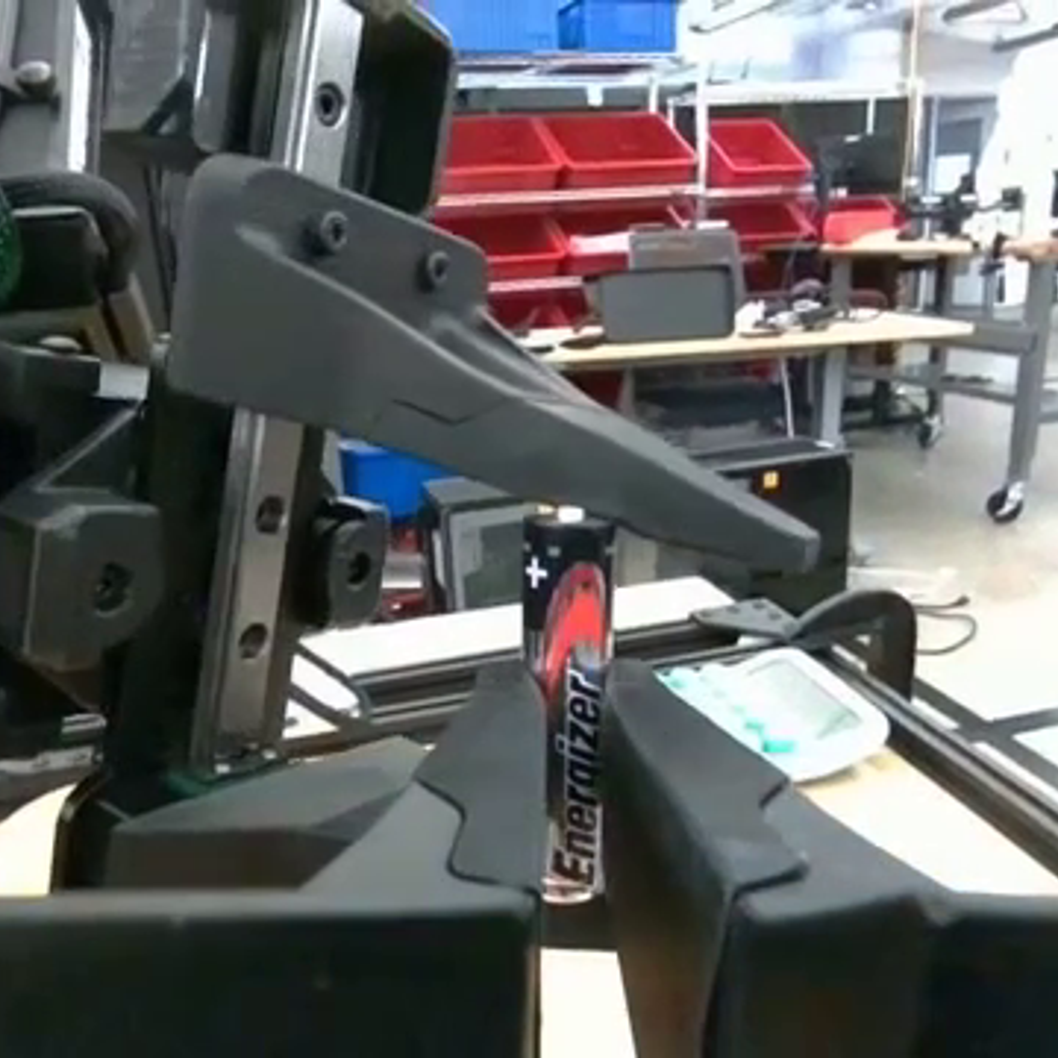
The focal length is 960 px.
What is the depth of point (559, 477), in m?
0.115
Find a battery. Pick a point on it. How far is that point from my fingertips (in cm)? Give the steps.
Where the fingertips would meet: at (570, 697), depth: about 10.9 cm
Battery: at (565, 539), depth: about 10.6 cm
Forward = object depth - fingertip depth = 10.6 - 10.9 = -0.3 cm
Right of the fingertips: about -0.1 cm
Down from the fingertips: about -1.8 cm
Distance = sqrt(forward^2 + right^2 + down^2) = sqrt((-0.3)^2 + (-0.1)^2 + (-1.8)^2) = 1.8 cm
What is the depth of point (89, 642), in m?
0.131
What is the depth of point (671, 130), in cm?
356.7
